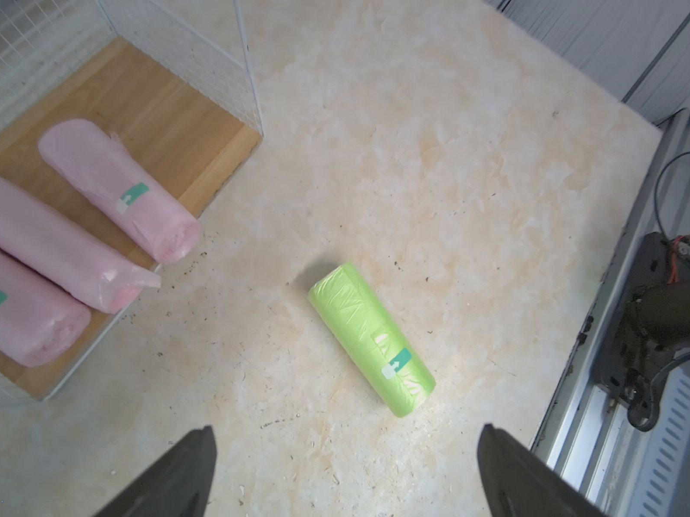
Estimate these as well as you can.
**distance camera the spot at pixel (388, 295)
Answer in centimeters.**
29.4 cm

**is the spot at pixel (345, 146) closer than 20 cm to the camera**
no

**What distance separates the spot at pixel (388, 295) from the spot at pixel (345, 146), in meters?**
0.164 m

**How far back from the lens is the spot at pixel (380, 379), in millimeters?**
232 mm

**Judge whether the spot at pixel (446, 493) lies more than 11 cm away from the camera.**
yes

